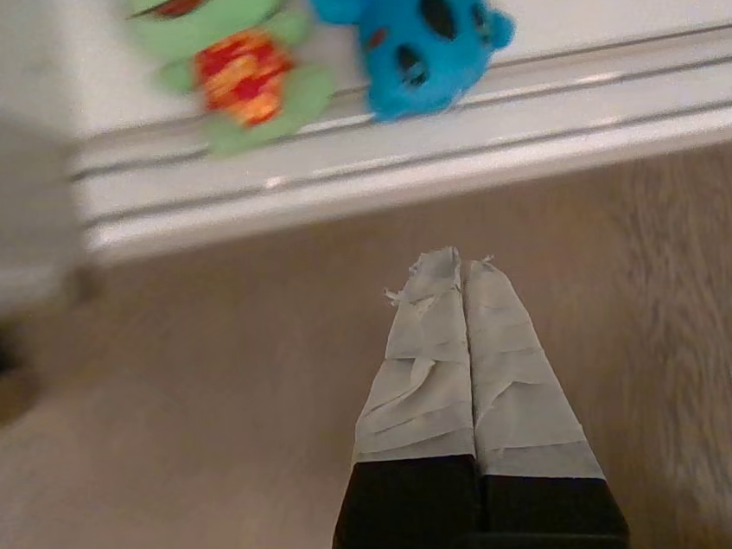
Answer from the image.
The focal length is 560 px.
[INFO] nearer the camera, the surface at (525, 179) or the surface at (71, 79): The surface at (71, 79).
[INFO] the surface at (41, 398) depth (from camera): 579 mm.
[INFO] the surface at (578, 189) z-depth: 594 mm.
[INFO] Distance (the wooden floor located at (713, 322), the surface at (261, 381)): 502 mm.
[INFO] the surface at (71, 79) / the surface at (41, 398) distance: 313 mm.
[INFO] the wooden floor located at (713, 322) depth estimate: 601 mm.
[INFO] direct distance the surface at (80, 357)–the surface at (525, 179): 493 mm.
